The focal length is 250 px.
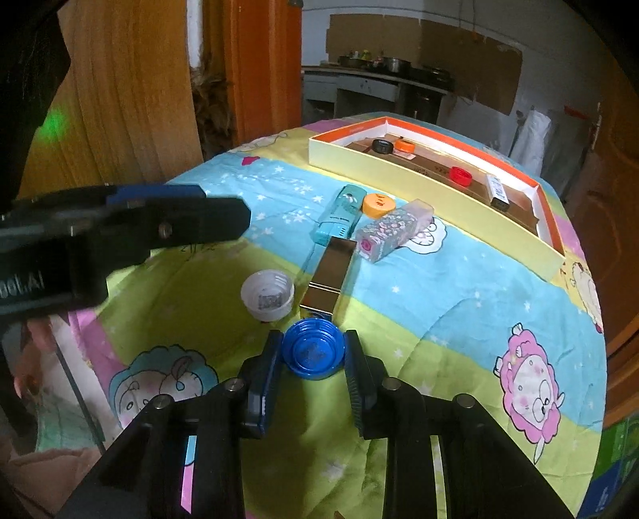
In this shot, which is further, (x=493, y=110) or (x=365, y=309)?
(x=493, y=110)

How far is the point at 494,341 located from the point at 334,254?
12.1cm

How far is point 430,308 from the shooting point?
0.143 metres

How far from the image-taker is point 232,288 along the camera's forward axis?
0.153 metres

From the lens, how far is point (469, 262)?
6.76 inches

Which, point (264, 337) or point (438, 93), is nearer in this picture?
point (264, 337)

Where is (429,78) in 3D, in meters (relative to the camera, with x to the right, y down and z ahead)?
(0.769, -1.306, 1.123)

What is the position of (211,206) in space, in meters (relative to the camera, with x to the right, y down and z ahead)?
(-0.039, -0.025, 0.084)

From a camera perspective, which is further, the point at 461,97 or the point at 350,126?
the point at 461,97

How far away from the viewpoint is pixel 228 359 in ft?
0.398

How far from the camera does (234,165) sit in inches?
10.69

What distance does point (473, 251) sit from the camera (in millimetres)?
180

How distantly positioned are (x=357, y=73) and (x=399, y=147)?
167.0 cm

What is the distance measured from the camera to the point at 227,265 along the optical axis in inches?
6.53

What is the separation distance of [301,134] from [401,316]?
0.334 meters

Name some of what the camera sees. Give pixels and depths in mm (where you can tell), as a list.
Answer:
- gold box [330,278]: 138 mm
- white cap [268,294]: 142 mm
- blue bottle cap [312,352]: 111 mm
- orange cap [378,205]: 201 mm
- teal box [340,220]: 185 mm
- clear patterned box [393,230]

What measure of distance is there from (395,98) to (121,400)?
194.3cm

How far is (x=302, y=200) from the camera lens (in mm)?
220
